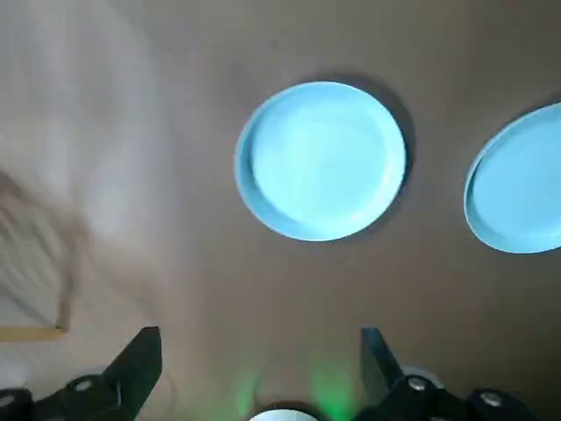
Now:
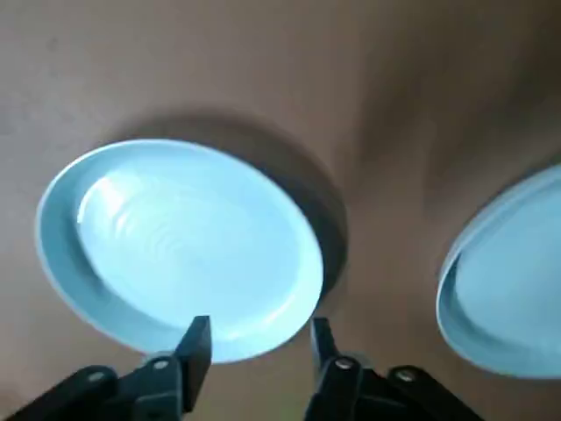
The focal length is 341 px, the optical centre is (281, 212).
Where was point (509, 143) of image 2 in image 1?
[508, 100]
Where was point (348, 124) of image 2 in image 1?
[428, 85]
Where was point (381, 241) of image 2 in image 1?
[436, 158]
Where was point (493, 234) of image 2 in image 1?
[498, 154]
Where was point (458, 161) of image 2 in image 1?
[482, 109]
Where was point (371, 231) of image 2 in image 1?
[431, 150]
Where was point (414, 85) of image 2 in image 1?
[463, 66]
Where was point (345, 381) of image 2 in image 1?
on the gripper
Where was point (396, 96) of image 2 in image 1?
[454, 71]
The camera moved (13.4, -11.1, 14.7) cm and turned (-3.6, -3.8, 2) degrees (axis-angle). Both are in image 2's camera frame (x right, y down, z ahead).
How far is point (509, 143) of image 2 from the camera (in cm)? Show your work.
In image 1: (508, 100)
Lens distortion: small
Corrected for the turn = (508, 100) rotated by (3.6, 3.8, -2) degrees = (544, 61)
Disparity in y = 61 − 143 = -82 px
Pixels from centre = 61 − 212 = -151 px
Depth = (focal length × move down − pixels from centre × move ahead) ÷ disparity = (341 × (-11.1) − (-151) × 14.7) ÷ (-82) = (-3785.1 − (-2219.7)) ÷ (-82) = -1565.4 ÷ (-82) = 19.1 cm
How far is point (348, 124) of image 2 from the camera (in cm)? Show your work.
In image 1: (428, 85)
Lens distortion: small
Corrected for the turn = (428, 85) rotated by (3.6, 3.8, -2) degrees = (455, 50)
Disparity in x = 455 − 348 = 107 px
Pixels from centre = 455 − 281 = 174 px
Depth = (focal length × move right − pixels from centre × move ahead) ÷ disparity = (341 × 13.4 − 174 × 14.7) ÷ 107 = (4569.4 − 2557.8) ÷ 107 = 2011.6 ÷ 107 = 18.8 cm
